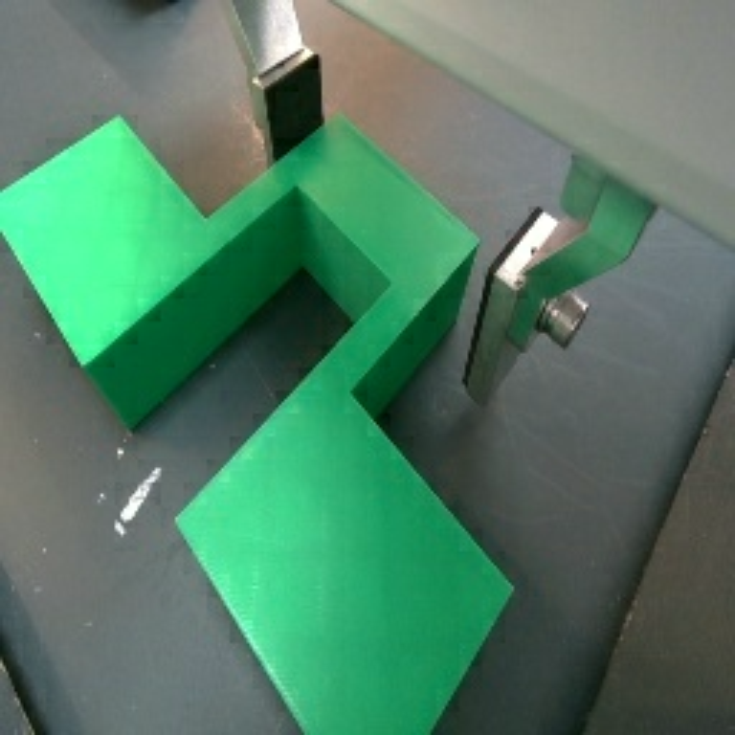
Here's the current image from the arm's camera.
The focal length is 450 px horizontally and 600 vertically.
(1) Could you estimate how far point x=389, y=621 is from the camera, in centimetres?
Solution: ~9.2 cm.
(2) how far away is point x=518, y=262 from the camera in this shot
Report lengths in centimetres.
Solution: ~11.3 cm.
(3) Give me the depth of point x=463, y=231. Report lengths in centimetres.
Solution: ~13.5 cm.
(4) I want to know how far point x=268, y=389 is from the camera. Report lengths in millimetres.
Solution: ~146 mm.
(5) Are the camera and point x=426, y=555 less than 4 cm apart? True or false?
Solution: False.
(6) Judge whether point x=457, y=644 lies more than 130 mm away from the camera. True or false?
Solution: False.
